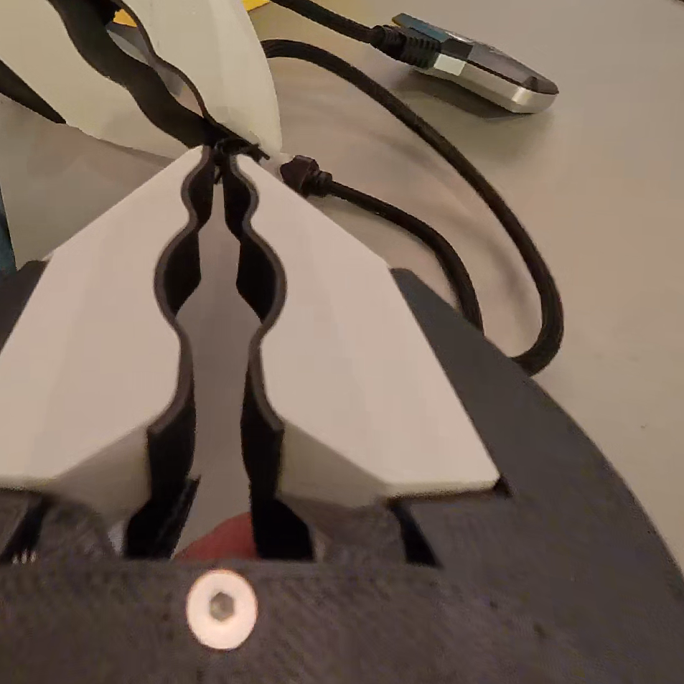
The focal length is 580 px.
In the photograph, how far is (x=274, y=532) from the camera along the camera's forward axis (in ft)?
0.738

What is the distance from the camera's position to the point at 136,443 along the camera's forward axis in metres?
0.068

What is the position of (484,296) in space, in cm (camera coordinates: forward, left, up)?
(26.4, -5.7, 2.3)

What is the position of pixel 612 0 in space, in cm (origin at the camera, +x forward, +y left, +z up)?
(34.9, -15.9, 20.5)

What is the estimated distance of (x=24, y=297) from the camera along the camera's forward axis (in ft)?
0.263

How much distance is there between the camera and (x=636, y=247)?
0.267 m

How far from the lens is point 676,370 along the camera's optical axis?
241mm

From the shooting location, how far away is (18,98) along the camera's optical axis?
14.4cm

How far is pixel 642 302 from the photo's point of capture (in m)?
0.255

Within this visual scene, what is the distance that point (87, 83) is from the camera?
0.138 m

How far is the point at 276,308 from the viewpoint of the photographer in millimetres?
88

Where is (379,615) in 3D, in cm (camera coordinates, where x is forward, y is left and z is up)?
(5.7, -0.2, -2.2)
